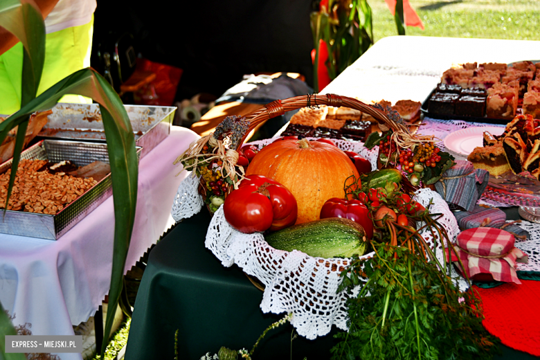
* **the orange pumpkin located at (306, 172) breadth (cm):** 16.9
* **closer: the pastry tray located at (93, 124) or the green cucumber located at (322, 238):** green cucumber
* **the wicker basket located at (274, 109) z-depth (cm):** 123.6
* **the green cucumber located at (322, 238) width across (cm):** 6.1
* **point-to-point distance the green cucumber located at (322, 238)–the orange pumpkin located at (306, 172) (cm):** 19.2
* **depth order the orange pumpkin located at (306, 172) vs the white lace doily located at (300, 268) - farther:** orange pumpkin
